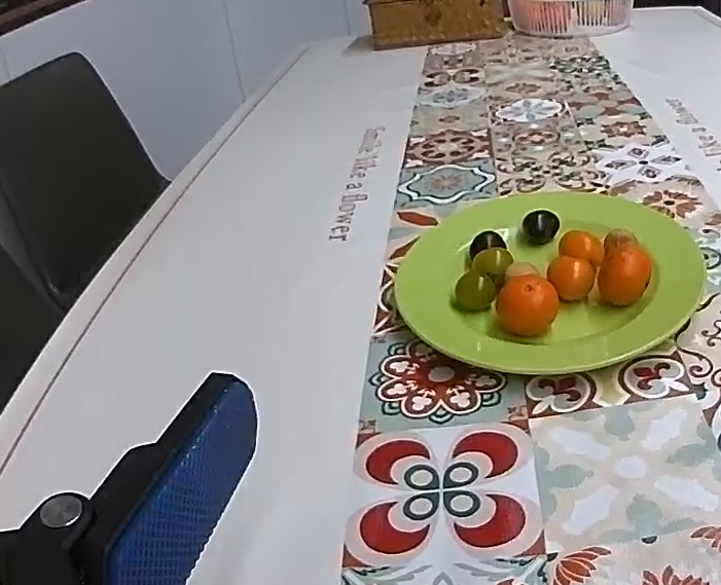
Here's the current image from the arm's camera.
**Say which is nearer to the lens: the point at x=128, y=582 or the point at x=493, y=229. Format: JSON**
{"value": "point at x=128, y=582"}

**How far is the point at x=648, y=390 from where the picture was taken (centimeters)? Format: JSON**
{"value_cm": 34.1}

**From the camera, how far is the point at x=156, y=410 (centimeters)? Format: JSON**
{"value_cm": 42.4}

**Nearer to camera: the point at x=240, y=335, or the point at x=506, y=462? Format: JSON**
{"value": "point at x=506, y=462"}

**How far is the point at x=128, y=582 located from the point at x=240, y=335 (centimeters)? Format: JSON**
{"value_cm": 40.3}

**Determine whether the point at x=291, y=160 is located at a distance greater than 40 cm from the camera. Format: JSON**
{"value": true}

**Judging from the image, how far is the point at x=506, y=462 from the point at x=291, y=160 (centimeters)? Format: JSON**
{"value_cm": 51.7}

